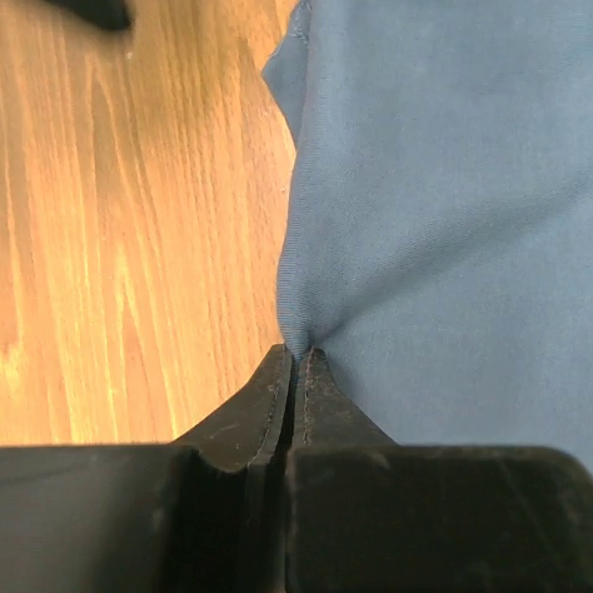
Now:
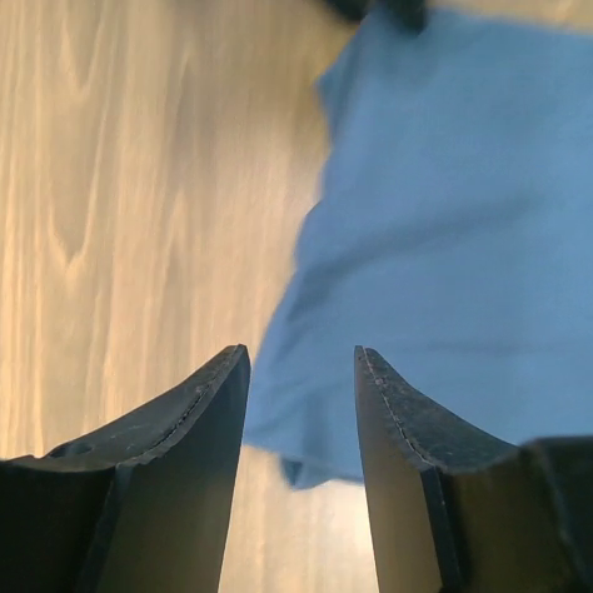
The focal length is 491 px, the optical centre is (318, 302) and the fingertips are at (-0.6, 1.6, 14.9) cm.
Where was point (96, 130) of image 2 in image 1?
[1, 186]
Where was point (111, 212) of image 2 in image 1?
[42, 287]
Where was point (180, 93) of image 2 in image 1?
[92, 119]
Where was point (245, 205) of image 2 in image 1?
[205, 246]
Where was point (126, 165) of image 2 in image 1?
[47, 226]
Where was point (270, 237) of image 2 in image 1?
[245, 282]
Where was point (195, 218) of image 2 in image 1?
[145, 278]
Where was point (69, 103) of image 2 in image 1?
out of view
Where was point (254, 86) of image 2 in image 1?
[183, 91]
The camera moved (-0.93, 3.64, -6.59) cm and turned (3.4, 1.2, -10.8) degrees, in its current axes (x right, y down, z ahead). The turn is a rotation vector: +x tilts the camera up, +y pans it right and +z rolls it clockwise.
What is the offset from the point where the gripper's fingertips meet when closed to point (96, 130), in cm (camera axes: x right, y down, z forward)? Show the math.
Same point in image 1: (1, 186)
Lens distortion: small
Without the rotation = (1, 186) rotated by (-3.4, -1.2, 10.8) degrees = (16, 157)
Shift in x = 16 - 96 = -80 px
Pixels from centre = 16 - 318 = -302 px
Depth = (focal length * move right - pixels from centre * move ahead) / shift = (491 * (-0.93) - (-302) * (-6.59)) / (-80) = (-456.63 - 1990.18) / (-80) = -2446.81 / (-80) = 30.6 cm
Right of the camera ~ -14.0 cm
Down from the camera ~ -10.8 cm
From the fingertips = (right, down, depth) - fingertips = (-14.0, -10.8, 30.6) - (-0.6, 1.6, 14.9) = (-13.4, -12.4, 15.7) cm
Would the fingertips close on that exact spot? no
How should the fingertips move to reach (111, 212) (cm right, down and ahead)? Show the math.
Same point in image 1: (42, 287)
Lens distortion: small
Without the rotation = (42, 287) rotated by (-3.4, -1.2, 10.8) degrees = (34, 263)
Shift in x = 34 - 111 = -77 px
Pixels from centre = 34 - 318 = -284 px
Depth = (focal length * move right - pixels from centre * move ahead) / shift = (491 * (-0.93) - (-284) * (-6.59)) / (-77) = (-456.63 - 1871.56) / (-77) = -2328.19 / (-77) = 30.2 cm
Right of the camera = (x - centre x) * depth / focal length = (111 - 318) * 30.2 / 491 = -12.7 cm
Down from the camera = (y - centre y) * depth / focal length = (212 - 302) * 30.2 / 491 = -5.5 cm
From the fingertips = (right, down, depth) - fingertips = (-12.7, -5.5, 30.2) - (-0.6, 1.6, 14.9) = (-12.1, -7.1, 15.3) cm
Would the fingertips close on that exact spot? no
